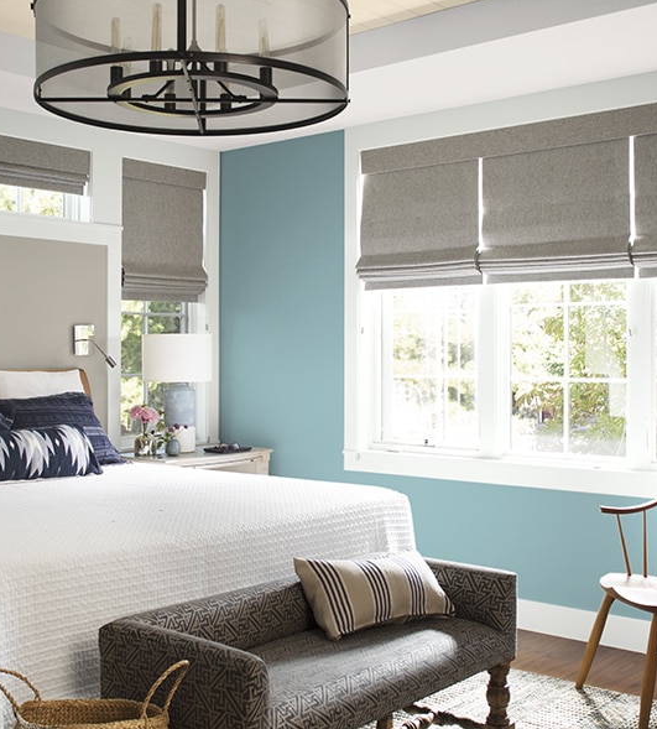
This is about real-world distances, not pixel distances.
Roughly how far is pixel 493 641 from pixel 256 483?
50.7 inches

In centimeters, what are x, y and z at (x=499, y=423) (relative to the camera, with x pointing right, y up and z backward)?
(85, -30, -489)

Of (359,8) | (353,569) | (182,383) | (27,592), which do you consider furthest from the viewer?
(182,383)

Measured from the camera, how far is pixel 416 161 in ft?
16.7

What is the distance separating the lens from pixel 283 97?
301 cm

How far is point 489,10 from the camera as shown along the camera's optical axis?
3.86m

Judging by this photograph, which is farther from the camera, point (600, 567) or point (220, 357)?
point (220, 357)

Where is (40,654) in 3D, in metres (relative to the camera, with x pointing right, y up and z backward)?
(-0.75, -0.75, -2.53)

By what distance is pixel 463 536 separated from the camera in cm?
493

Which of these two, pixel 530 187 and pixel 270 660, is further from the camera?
pixel 530 187

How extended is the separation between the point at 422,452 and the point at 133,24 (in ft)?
10.3

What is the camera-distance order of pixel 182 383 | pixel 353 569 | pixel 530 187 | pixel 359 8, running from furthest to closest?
pixel 182 383 → pixel 530 187 → pixel 359 8 → pixel 353 569

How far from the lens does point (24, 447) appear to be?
12.9ft

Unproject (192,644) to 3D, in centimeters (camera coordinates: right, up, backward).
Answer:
(-33, -67, -234)

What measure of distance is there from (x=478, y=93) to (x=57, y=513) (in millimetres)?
2792

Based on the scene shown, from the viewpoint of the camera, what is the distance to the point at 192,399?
5578mm

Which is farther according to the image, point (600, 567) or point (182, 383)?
point (182, 383)

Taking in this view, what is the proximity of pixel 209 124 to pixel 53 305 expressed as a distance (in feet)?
7.12

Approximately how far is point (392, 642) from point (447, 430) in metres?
2.38

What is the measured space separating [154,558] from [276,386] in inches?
115

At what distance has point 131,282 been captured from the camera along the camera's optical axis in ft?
17.9

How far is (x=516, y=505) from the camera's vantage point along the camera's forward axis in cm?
474

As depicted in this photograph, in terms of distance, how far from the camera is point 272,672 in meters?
2.54
